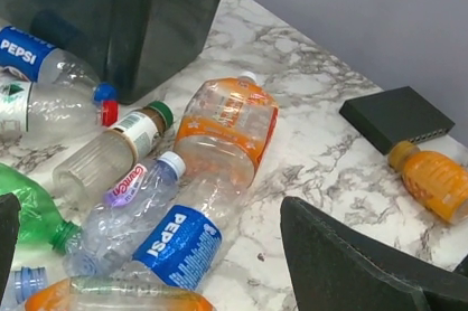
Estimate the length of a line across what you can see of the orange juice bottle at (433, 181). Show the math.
Physical span: about 6.7 cm
Opposite edges: (420, 201), (450, 158)
Apparent span = sqrt((450 - 420)^2 + (201 - 158)^2) = 52 px
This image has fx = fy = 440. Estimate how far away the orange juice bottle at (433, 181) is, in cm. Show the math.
Distance = focal length * physical span / apparent span = 440 * 6.7 / 52 = 56.7 cm
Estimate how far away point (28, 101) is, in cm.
49.3
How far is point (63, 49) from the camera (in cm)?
57.6
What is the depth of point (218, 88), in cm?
55.8
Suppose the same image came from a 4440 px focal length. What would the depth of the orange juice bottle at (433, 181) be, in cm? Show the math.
Distance = focal length * physical span / apparent span = 4440 * 6.7 / 52 = 572.1 cm
